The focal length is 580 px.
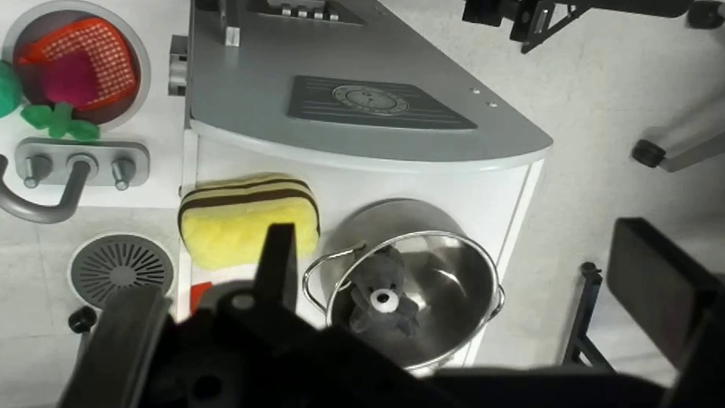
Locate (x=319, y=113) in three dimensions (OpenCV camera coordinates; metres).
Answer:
(-0.028, -0.060, 0.378)

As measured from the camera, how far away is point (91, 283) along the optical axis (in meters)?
1.325

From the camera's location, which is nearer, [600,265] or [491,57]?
[491,57]

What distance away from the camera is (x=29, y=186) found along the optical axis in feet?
2.196

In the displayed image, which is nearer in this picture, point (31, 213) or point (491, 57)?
point (31, 213)

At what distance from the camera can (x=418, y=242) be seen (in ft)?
1.313

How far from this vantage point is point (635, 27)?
131.7 centimetres

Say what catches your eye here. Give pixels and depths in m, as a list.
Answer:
- grey teddy bear [383, 297]: 0.415 m

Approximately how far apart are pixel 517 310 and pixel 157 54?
1.311 m

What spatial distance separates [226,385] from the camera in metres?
0.115

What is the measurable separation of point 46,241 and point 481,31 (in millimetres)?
1051

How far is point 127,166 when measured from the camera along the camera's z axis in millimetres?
726

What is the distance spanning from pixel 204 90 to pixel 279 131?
75 mm

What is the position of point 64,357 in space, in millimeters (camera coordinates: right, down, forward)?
(-734, 377, 1427)

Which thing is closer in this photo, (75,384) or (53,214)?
(75,384)

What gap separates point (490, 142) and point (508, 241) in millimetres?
104

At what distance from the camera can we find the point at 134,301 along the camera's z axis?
11.3 cm

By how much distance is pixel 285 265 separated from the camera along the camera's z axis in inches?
5.22
